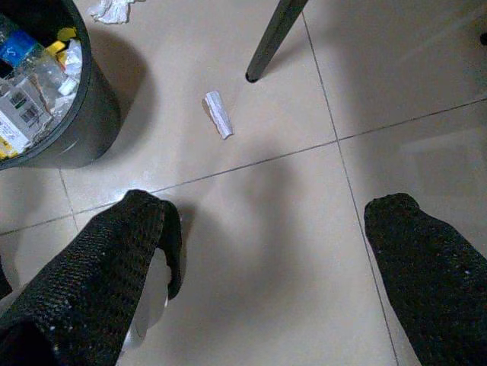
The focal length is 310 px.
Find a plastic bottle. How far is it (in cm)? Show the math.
Location: (20, 51)
Endpoints: (15, 73), (42, 46)
Size in pixels = √((42 - 15)² + (73 - 46)²) = 38 px
Real size ≈ 5.6 cm
Depth = focal length · real size / size in pixels = 310 · 5.6 / 38 = 45.7 cm
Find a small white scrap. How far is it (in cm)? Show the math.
Location: (221, 118)
Endpoints: (210, 92), (227, 136)
Size in pixels = √((227 - 210)² + (136 - 92)²) = 47 px
Real size ≈ 9.3 cm
Depth = focal length · real size / size in pixels = 310 · 9.3 / 47 = 61.3 cm
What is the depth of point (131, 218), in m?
0.079
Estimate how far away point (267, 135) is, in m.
0.620
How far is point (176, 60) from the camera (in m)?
0.602
